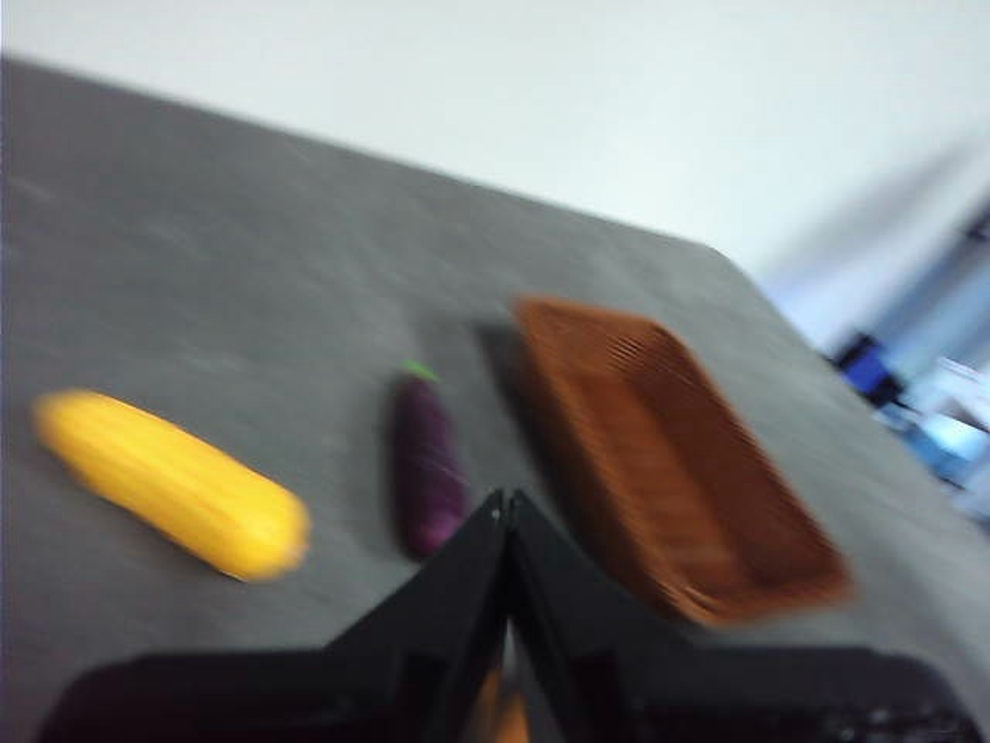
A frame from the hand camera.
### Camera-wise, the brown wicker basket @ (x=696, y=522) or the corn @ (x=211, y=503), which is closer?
corn

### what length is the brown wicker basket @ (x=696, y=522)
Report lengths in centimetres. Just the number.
28.5

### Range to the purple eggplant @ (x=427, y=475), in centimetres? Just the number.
39.7

